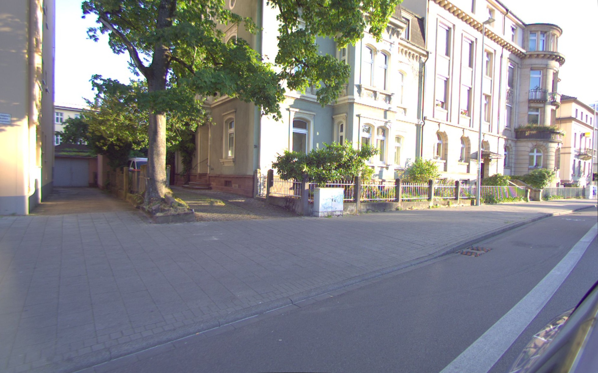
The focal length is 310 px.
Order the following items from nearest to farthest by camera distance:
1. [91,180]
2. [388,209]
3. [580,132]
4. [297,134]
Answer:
[388,209]
[297,134]
[91,180]
[580,132]

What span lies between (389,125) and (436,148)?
7764mm

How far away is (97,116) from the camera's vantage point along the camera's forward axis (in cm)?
1056

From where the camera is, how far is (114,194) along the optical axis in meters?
16.5

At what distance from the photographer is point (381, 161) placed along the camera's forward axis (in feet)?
54.7

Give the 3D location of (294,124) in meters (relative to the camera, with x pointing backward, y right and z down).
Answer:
(-14.82, -0.04, -2.69)

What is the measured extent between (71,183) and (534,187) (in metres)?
36.9

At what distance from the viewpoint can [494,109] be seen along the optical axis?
2703 centimetres

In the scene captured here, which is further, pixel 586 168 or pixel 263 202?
pixel 586 168

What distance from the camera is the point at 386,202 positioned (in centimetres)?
1295

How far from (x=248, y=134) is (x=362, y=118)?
5775mm

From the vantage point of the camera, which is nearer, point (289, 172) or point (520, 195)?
point (289, 172)

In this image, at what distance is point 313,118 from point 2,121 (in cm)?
1129

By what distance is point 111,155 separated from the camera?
19.3 m

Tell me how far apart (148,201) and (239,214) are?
271cm

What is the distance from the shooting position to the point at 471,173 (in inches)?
973

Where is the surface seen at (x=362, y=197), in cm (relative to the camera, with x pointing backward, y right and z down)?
(-1229, 270, 56)

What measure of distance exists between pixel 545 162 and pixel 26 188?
38446 millimetres

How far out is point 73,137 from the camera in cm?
3367

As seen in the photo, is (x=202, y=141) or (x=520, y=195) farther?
(x=520, y=195)

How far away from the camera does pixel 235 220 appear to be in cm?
887

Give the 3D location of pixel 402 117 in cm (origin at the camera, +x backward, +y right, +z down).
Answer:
(-1929, 671, -392)

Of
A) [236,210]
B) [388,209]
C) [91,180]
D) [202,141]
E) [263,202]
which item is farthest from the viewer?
[91,180]
